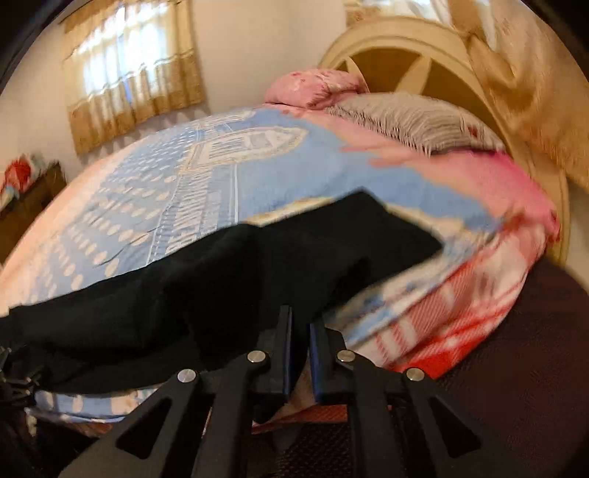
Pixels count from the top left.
point x=373, y=265 depth value	14.9cm
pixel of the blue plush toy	no blue plush toy in view
depth to point x=313, y=196	27.2cm
red checked blanket (x, y)	x=460, y=313
